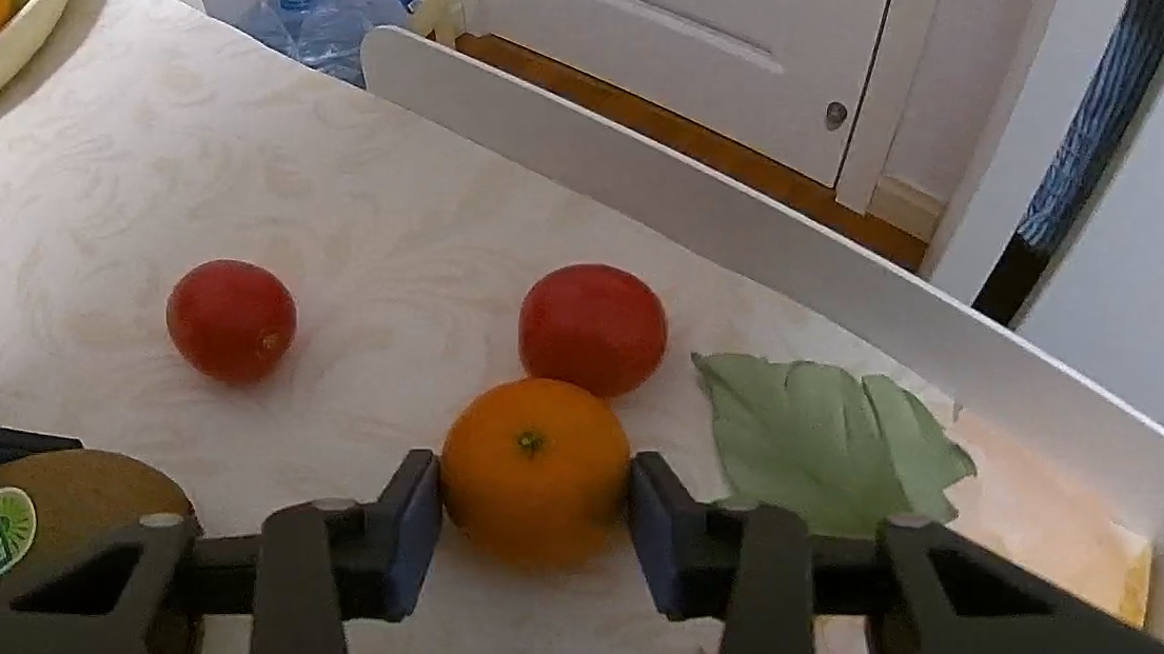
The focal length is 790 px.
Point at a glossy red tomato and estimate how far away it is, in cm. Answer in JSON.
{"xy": [592, 327], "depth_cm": 17.0}
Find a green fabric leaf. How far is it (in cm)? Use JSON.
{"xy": [829, 437], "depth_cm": 16.5}
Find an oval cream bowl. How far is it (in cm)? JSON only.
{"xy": [23, 42], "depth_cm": 27.2}
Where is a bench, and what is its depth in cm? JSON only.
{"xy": [118, 226], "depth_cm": 22.7}
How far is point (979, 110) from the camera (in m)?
0.968
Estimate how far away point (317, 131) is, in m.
0.246
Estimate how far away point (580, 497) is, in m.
0.135
